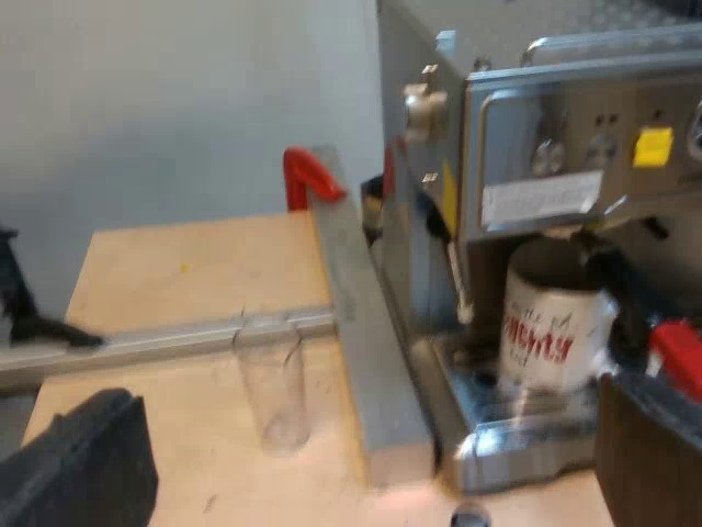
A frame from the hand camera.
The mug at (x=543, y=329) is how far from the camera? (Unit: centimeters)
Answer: The camera is 48.2cm from the mug at (x=543, y=329).
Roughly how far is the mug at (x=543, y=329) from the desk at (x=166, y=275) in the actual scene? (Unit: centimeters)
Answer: 44.4cm
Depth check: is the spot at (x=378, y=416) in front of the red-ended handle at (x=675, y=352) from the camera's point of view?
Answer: No.
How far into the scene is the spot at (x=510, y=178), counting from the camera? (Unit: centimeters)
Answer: Approximately 36.4cm.
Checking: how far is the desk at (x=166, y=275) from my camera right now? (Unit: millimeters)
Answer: I'd estimate 751mm.
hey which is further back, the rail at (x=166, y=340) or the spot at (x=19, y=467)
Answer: the rail at (x=166, y=340)
